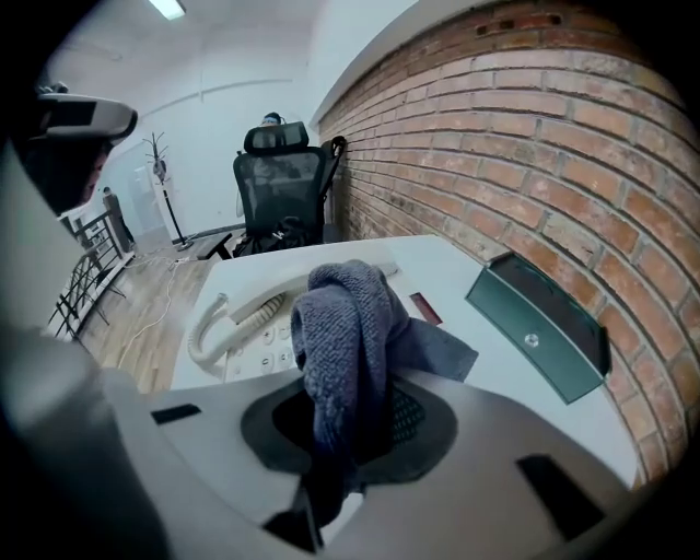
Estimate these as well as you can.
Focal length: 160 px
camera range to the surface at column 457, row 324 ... 21.8cm
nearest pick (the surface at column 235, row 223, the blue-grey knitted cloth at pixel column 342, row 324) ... The blue-grey knitted cloth at pixel column 342, row 324
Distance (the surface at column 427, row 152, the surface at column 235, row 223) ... 290.8cm
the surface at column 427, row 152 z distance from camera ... 43.1cm
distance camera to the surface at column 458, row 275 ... 32.0cm
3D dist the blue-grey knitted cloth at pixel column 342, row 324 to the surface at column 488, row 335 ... 24.9cm
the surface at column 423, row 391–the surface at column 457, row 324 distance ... 19.5cm
